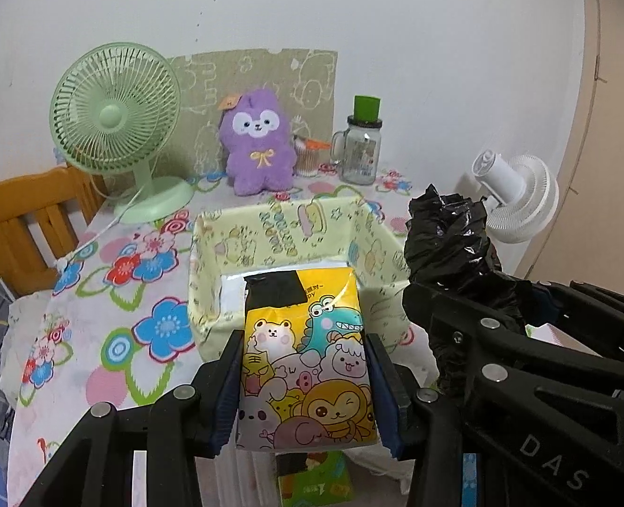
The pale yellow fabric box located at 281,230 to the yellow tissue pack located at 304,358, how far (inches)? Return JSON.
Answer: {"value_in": 9.6}
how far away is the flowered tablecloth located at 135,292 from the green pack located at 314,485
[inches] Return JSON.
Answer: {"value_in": 12.3}
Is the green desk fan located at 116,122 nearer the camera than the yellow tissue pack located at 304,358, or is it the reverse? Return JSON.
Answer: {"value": "yellow tissue pack"}
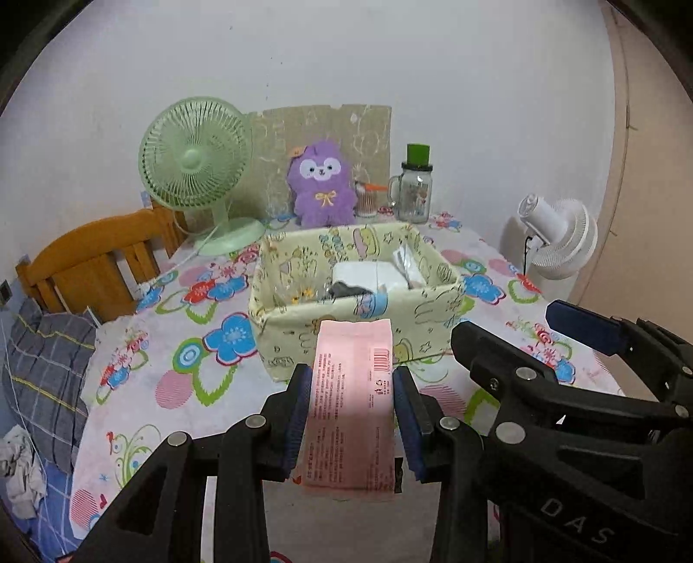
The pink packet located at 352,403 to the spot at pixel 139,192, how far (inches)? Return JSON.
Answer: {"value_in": 30.3}
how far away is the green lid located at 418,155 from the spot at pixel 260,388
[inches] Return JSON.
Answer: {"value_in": 20.9}
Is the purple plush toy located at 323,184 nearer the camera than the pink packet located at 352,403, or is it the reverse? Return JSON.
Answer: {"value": "pink packet"}
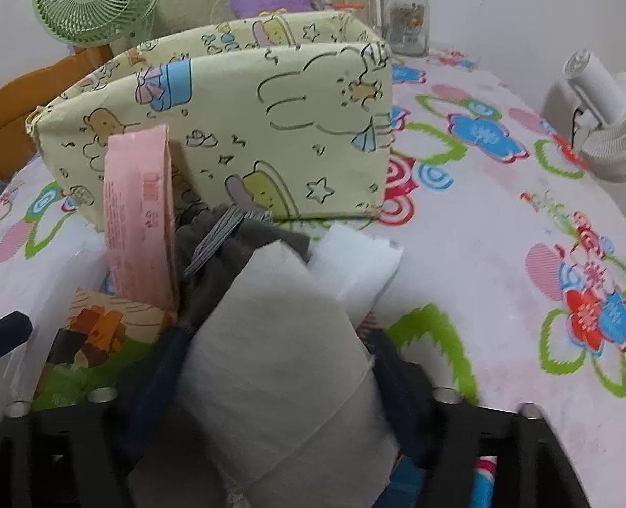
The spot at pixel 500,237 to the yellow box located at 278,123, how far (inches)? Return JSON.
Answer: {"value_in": 5.5}
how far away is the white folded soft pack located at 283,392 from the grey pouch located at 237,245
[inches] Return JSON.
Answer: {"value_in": 2.5}
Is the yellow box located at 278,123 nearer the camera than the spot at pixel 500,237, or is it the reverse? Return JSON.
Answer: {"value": "yellow box located at 278,123"}
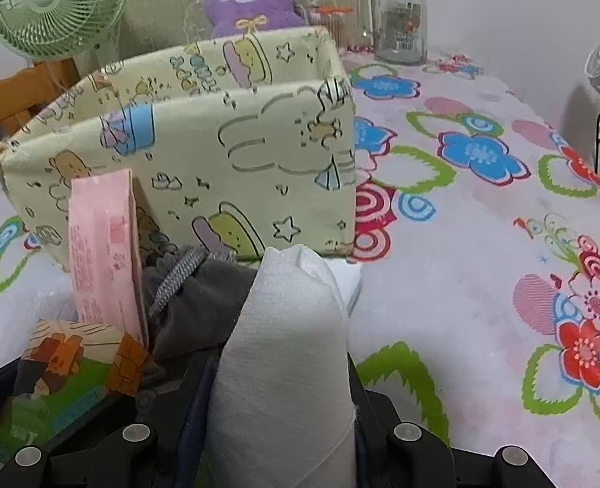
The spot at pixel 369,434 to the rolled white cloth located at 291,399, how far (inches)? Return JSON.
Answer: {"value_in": 0.8}
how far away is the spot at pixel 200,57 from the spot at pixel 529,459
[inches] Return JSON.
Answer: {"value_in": 11.9}
